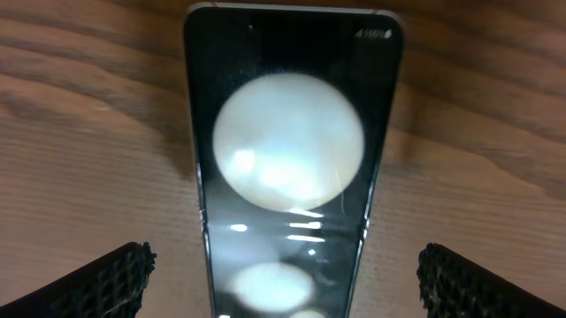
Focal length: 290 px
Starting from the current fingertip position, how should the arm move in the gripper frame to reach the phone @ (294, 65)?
0.4cm to the right / 5.8cm up / 2.7cm forward
